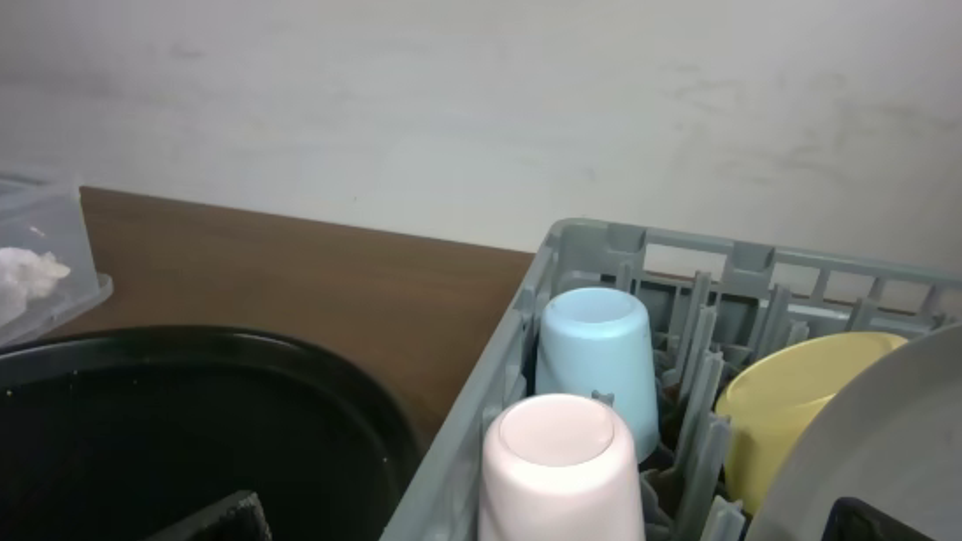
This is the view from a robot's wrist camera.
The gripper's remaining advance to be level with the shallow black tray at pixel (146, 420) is 21.9 centimeters.
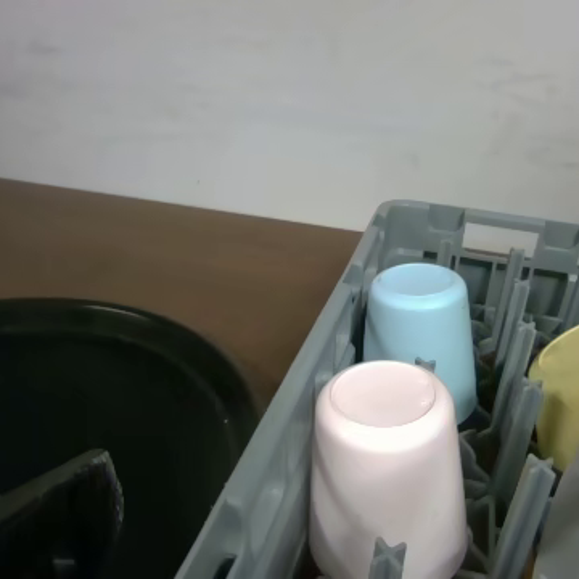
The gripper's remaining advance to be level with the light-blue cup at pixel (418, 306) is 18.5 centimeters.
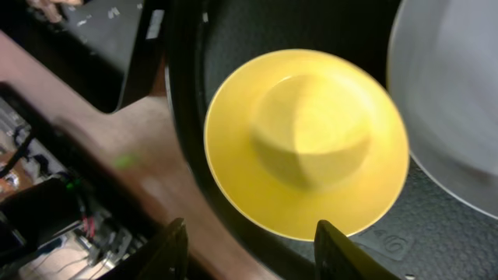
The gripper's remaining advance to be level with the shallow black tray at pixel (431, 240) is 6.1 centimeters.
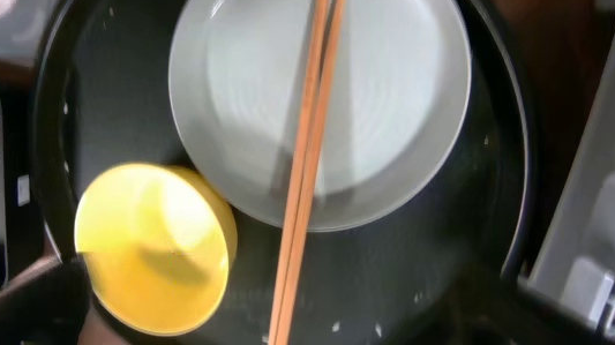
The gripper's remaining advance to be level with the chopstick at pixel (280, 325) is 9.6 centimeters.
